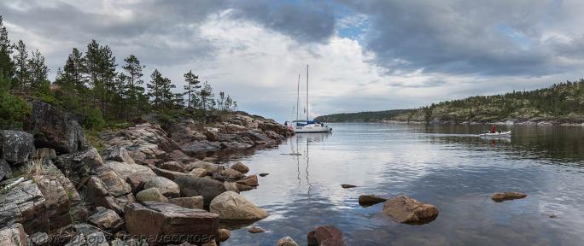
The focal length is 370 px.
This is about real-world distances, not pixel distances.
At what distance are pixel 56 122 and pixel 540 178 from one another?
3626 cm

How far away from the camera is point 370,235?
17516 millimetres

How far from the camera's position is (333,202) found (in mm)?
24141

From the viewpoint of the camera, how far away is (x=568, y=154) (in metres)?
50.3

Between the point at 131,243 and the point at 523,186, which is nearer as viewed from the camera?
the point at 131,243

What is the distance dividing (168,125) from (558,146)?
70834 millimetres

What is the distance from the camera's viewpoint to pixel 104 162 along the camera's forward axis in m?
22.7

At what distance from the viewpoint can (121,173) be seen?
875 inches

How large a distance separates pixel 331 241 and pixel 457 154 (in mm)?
43526

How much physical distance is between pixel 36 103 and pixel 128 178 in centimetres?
604

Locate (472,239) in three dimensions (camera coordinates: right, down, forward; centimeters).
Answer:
(821, 530, 1678)

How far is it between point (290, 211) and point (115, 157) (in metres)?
12.2

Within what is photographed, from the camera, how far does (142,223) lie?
1527cm

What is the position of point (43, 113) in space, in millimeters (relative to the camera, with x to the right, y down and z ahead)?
(-12349, -487, 18312)

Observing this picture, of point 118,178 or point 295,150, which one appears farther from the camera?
point 295,150

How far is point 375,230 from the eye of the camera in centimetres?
1819

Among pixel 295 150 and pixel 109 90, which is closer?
pixel 295 150

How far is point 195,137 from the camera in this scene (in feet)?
220

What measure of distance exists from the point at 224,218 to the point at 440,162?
106ft

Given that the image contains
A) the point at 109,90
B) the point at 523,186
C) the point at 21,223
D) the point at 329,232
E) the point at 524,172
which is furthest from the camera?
the point at 109,90

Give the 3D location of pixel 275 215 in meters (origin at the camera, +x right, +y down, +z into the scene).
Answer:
(-0.94, 5.24, 20.86)

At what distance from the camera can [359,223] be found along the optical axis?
765 inches

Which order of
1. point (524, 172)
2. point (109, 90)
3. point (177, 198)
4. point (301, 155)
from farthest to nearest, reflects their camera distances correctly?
point (109, 90) → point (301, 155) → point (524, 172) → point (177, 198)
